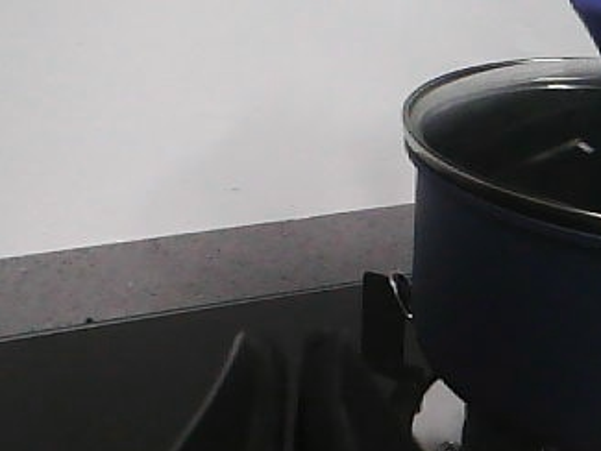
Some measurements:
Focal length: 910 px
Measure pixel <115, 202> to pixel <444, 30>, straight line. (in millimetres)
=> 231 mm.
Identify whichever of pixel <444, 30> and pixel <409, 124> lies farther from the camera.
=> Pixel <444, 30>.
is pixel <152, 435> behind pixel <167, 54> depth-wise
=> No.
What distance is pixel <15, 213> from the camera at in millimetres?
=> 540 mm.
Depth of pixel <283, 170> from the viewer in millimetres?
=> 579 mm.
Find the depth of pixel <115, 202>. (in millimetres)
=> 555 mm.
